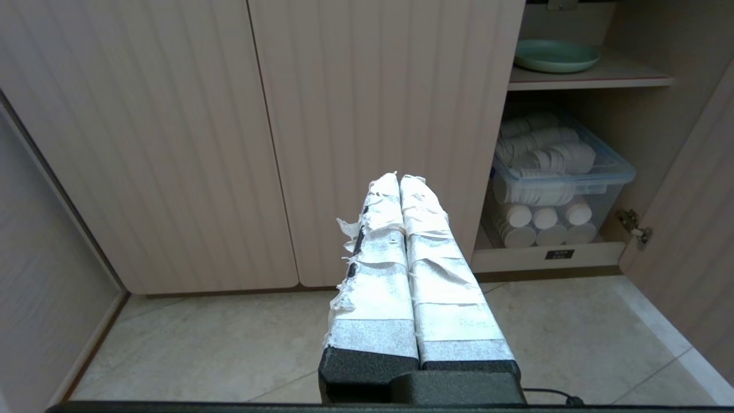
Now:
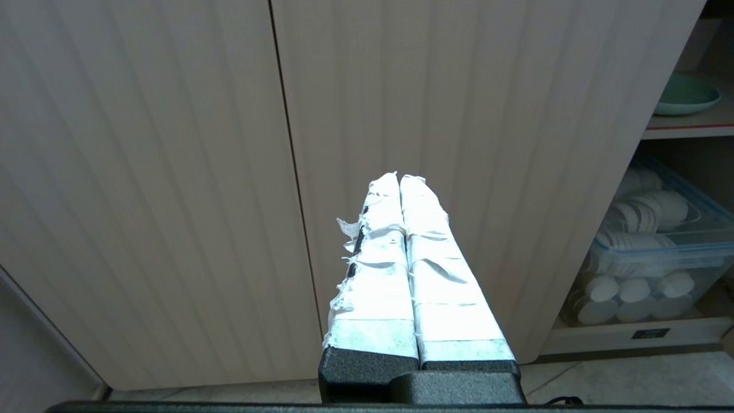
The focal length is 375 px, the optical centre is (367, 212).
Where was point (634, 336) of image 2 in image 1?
[546, 257]
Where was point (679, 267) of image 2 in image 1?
[573, 194]
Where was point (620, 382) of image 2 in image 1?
[538, 295]
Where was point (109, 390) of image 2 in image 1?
[127, 296]
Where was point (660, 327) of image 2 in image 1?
[566, 249]
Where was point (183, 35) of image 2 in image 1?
[186, 0]
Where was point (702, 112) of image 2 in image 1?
[585, 71]
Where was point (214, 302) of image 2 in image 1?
[209, 210]
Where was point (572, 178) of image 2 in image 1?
[464, 108]
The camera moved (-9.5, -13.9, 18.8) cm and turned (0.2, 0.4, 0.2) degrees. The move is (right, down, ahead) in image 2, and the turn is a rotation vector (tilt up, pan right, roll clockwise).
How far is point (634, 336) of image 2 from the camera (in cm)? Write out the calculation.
In image 1: (546, 257)
Lens distortion: small
With the camera's turn undone = (546, 257) rotated by (-0.2, -0.4, -0.2) degrees = (543, 258)
Disparity in x = 543 - 634 = -91 px
Pixels from centre = 543 - 367 = 176 px
Depth = (focal length * move right - pixels from centre * move ahead) / disparity = (375 * (-9.5) - 176 * 18.8) / (-91) = (-3562.5 - 3308.8) / (-91) = -6871.3 / (-91) = 75.5 cm
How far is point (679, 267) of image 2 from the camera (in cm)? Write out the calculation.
In image 1: (573, 194)
Lens distortion: small
With the camera's turn undone = (573, 194) rotated by (-0.2, -0.4, -0.2) degrees = (570, 195)
Disparity in x = 570 - 679 = -109 px
Pixels from centre = 570 - 367 = 203 px
Depth = (focal length * move right - pixels from centre * move ahead) / disparity = (375 * (-9.5) - 203 * 18.8) / (-109) = (-3562.5 - 3816.4) / (-109) = -7378.9 / (-109) = 67.7 cm
